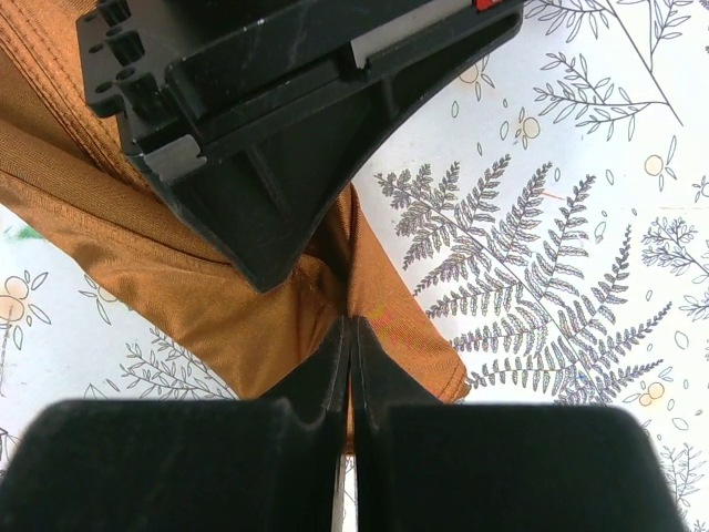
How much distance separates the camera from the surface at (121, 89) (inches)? Around 2.9in.
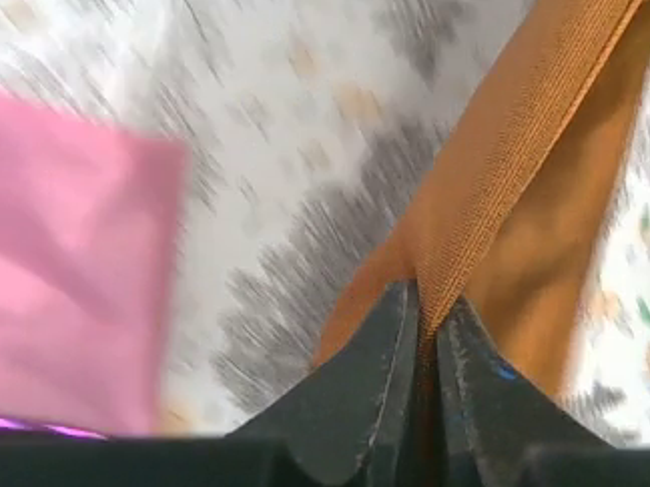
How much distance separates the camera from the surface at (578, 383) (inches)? Around 12.5in.
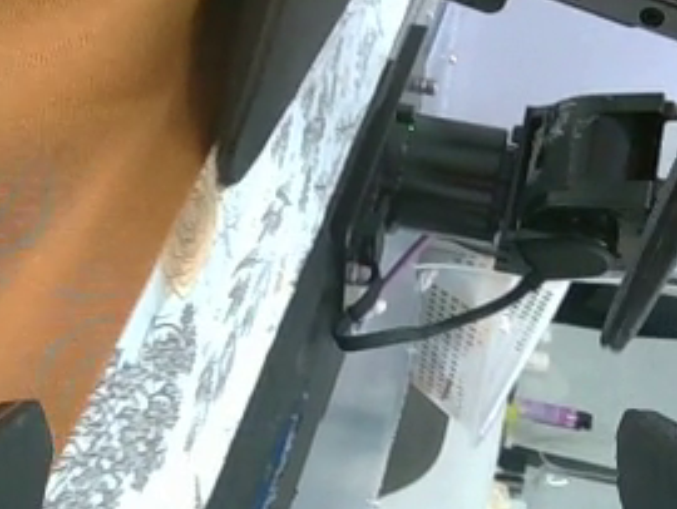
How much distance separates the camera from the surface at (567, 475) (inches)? Around 120.1in.
